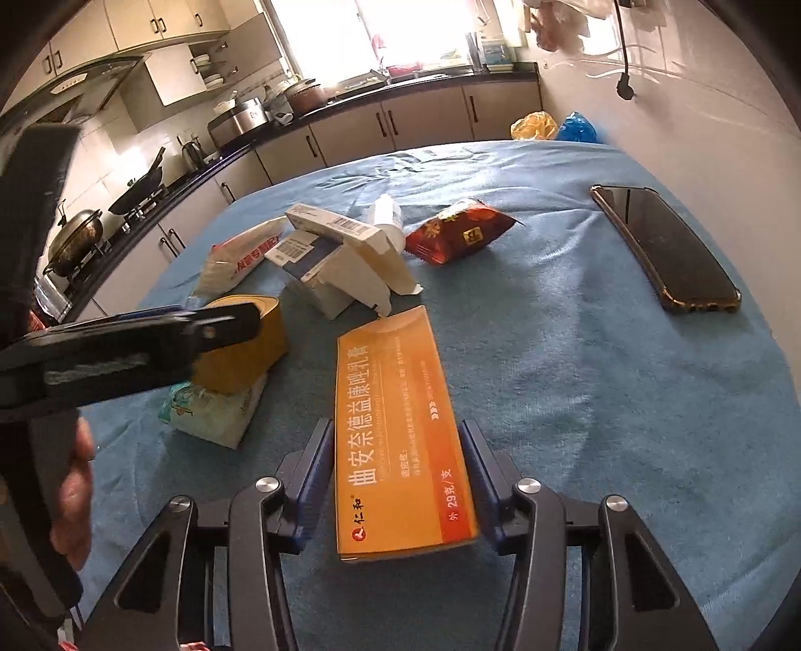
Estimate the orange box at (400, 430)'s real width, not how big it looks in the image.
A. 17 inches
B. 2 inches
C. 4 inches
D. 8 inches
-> B
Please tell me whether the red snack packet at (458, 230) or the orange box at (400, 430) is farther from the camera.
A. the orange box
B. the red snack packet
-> B
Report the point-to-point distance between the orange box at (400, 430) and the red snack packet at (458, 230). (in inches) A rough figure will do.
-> 5 inches
